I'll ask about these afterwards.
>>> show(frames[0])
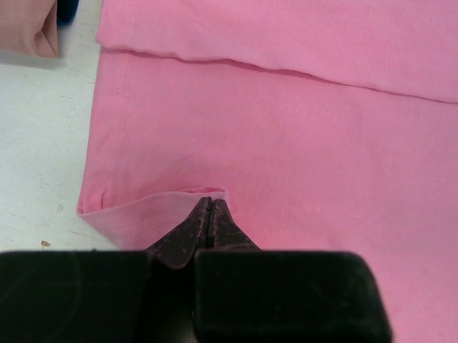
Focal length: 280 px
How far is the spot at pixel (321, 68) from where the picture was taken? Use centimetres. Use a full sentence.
From the lens, the spot at pixel (321, 68) is about 19.7cm away.
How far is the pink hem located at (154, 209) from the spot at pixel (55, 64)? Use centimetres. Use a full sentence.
Taking depth into account, the pink hem located at (154, 209) and the spot at pixel (55, 64) are 13.3cm apart.
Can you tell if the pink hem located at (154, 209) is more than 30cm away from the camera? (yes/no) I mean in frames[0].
No.
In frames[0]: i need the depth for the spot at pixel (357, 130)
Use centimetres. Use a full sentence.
From where the picture was taken, the spot at pixel (357, 130) is about 19.6cm away.
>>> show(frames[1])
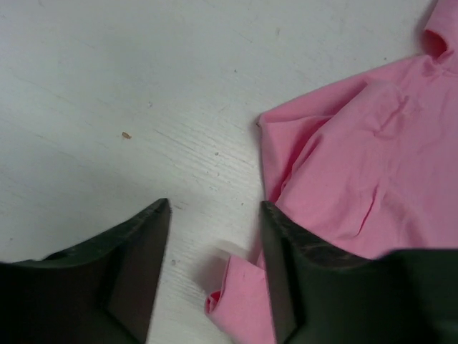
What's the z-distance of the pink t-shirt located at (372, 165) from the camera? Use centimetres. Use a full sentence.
The depth of the pink t-shirt located at (372, 165) is 26.8cm.
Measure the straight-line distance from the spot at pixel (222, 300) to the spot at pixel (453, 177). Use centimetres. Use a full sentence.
Measured point to point, the spot at pixel (222, 300) and the spot at pixel (453, 177) are 27.4cm apart.
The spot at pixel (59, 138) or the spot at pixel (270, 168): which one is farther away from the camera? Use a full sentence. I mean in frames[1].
Of the spot at pixel (59, 138) and the spot at pixel (270, 168), the one sitting further away is the spot at pixel (270, 168).
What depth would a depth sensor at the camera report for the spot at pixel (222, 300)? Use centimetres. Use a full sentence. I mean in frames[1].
Relative to the camera, the spot at pixel (222, 300) sits at a depth of 20.7cm.
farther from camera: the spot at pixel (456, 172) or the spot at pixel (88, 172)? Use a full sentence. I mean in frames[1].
Given the spot at pixel (456, 172) and the spot at pixel (88, 172), the farther one from the lens is the spot at pixel (456, 172).
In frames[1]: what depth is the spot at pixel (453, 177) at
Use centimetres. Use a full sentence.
Seen from the camera, the spot at pixel (453, 177) lies at a depth of 29.4cm.
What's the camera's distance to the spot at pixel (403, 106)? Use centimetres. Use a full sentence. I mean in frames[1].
The distance from the camera to the spot at pixel (403, 106) is 27.4cm.
